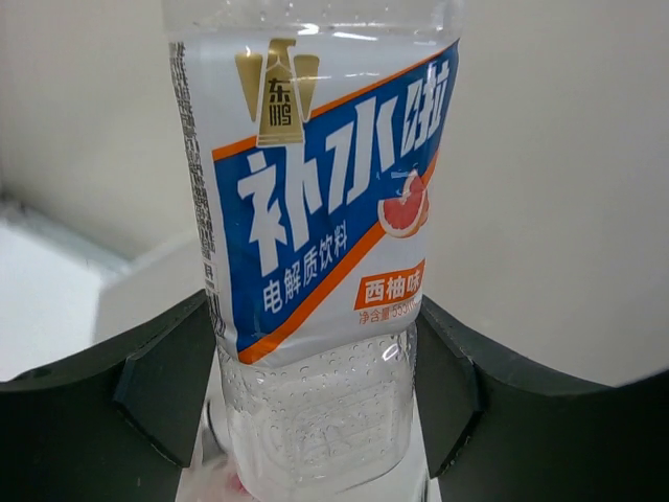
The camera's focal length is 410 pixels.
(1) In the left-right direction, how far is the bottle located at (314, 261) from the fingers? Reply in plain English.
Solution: The side-to-side move that centers the gripper on the bottle located at (314, 261) is 0.1 inches right.
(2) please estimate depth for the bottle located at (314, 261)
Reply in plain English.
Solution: Relative to the camera, the bottle located at (314, 261) sits at a depth of 3.6 inches.
